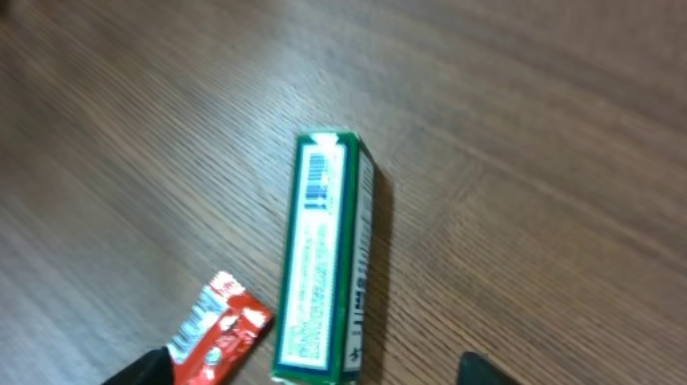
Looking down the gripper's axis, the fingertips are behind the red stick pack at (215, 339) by 7.7 centimeters.
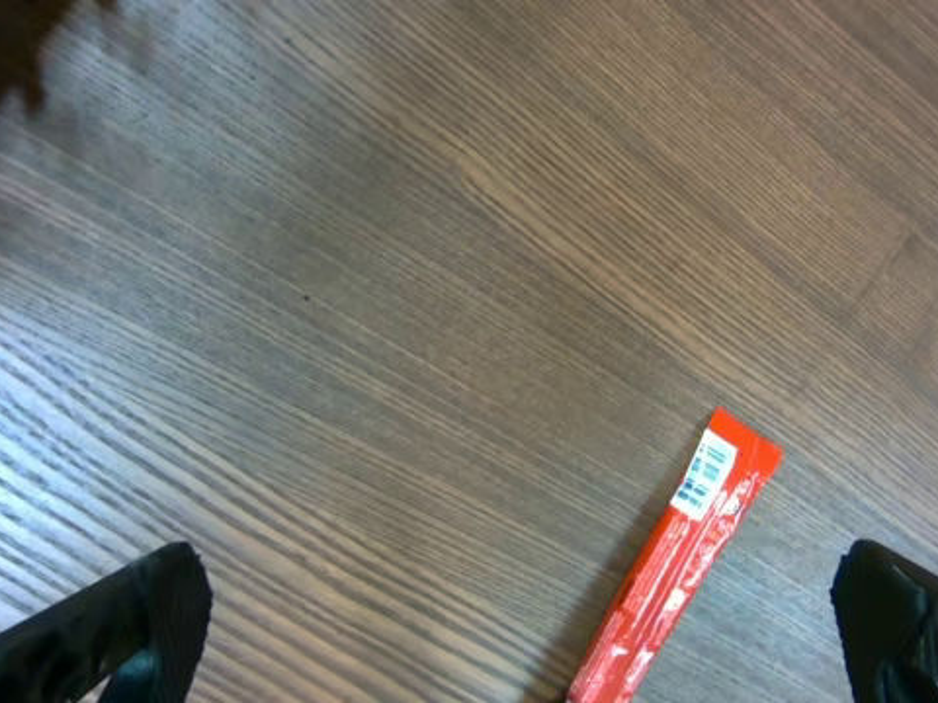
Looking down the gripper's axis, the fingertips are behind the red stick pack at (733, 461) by 13.7 centimeters.
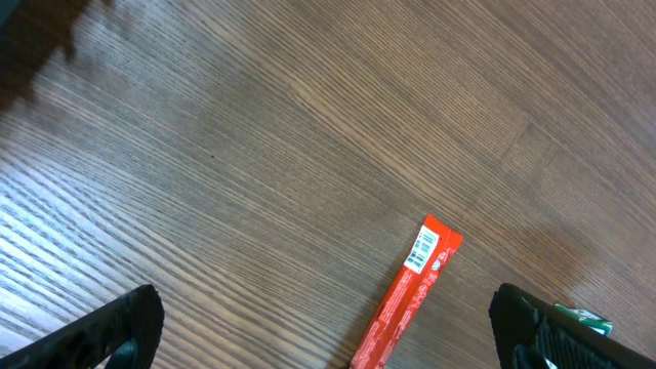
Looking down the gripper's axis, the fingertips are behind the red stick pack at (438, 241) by 13.8 centimeters.
